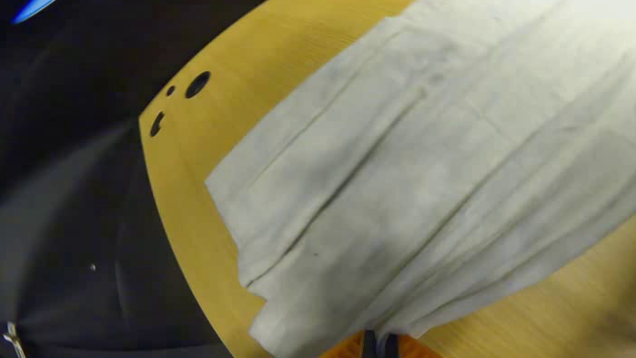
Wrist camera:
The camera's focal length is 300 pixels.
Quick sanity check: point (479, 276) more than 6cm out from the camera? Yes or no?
Yes
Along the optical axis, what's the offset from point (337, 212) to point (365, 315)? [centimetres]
-4.5cm
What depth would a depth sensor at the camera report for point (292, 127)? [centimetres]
26.7cm
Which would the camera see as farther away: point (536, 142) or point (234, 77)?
Point (234, 77)
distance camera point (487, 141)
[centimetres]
16.8cm
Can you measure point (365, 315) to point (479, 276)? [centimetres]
7.3cm
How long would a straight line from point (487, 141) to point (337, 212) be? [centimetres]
11.7cm
